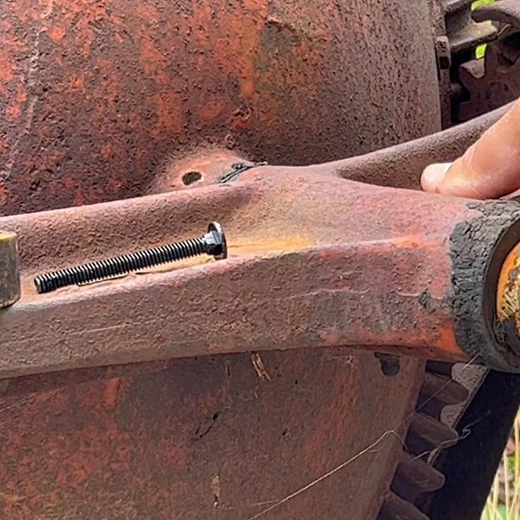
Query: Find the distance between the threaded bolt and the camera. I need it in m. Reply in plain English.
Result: It's about 0.610 m away.
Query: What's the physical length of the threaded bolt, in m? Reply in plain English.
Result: It measures roughly 0.071 m.
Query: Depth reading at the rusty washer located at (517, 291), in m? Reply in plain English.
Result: Roughly 0.612 m from the viewpoint.
